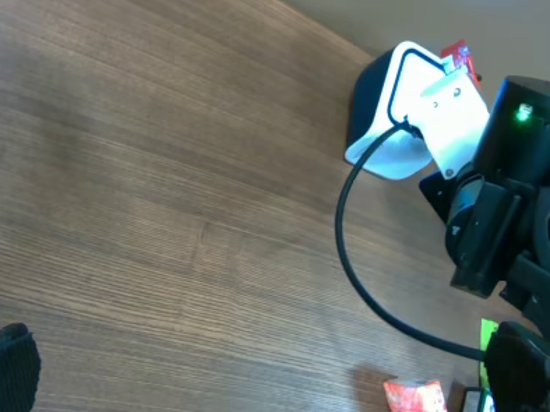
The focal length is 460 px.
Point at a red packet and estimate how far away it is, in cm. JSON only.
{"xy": [418, 404], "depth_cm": 39.9}
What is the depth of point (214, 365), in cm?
36.2
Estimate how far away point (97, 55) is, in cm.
38.9
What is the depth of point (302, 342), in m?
0.407
